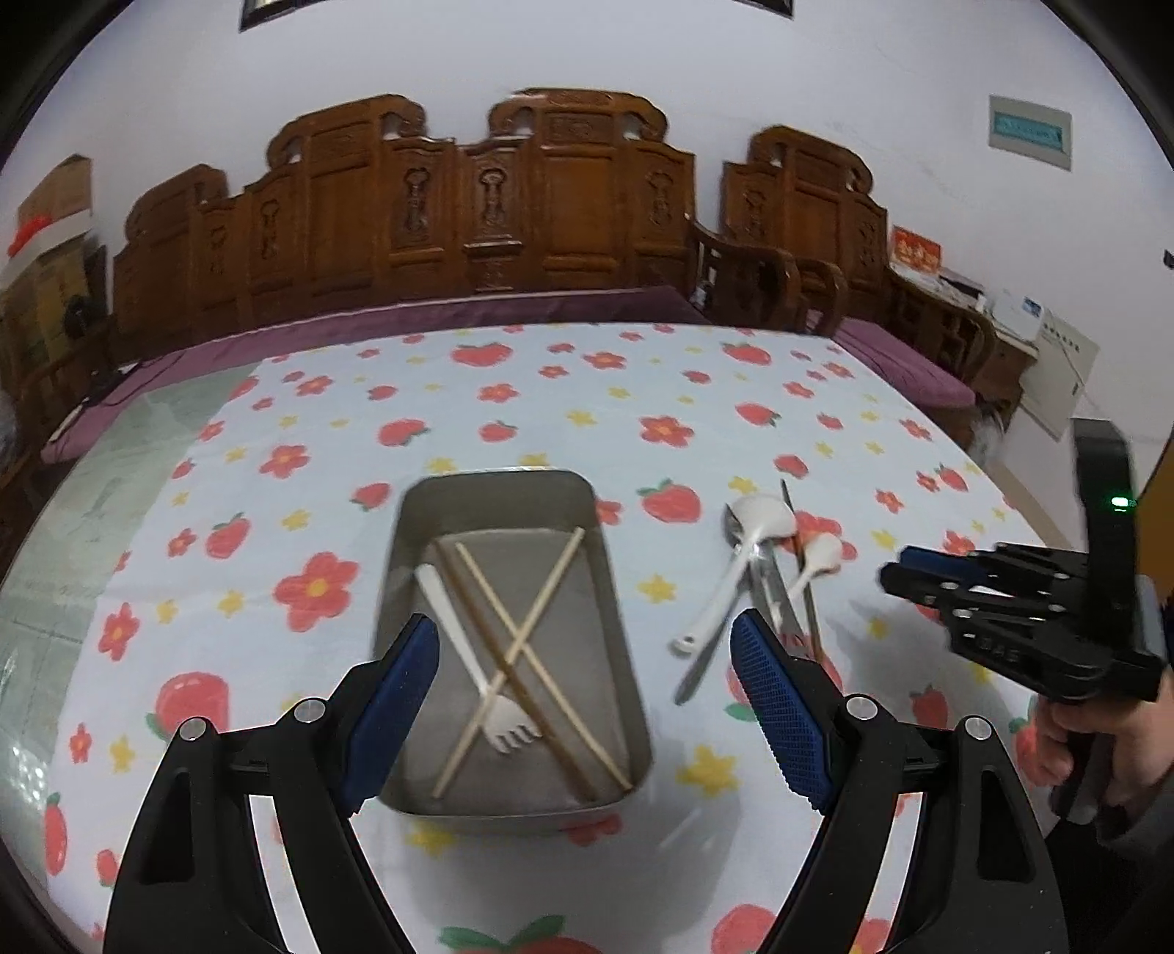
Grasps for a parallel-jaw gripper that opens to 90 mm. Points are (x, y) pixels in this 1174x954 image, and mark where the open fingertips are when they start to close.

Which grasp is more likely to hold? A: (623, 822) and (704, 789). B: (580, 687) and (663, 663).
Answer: B

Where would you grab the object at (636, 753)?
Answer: [[597, 674], [645, 671]]

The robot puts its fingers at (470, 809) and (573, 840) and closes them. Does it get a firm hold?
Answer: No

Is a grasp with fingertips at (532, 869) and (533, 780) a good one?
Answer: Yes

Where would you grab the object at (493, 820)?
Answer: [[514, 800], [520, 851]]

